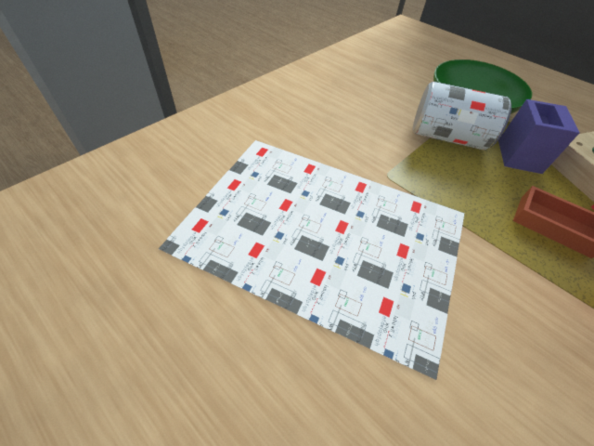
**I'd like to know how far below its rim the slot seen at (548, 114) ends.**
About 1.6 centimeters.

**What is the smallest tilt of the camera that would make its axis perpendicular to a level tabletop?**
About 38 deg.

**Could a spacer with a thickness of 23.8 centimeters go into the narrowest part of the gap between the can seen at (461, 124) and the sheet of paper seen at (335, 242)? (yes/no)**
No.

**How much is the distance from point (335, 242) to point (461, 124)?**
About 25.1 centimeters.

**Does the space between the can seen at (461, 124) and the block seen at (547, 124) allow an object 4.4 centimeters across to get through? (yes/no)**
No.

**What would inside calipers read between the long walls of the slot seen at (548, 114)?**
About 2.6 centimeters.

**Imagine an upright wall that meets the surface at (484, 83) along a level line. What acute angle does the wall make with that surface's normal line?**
About 35 deg.

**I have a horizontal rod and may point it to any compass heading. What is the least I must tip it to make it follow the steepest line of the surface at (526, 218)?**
About 90 deg.

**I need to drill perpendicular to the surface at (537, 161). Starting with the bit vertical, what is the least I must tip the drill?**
About 90 deg.

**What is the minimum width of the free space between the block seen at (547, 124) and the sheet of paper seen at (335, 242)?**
About 12.9 centimeters.

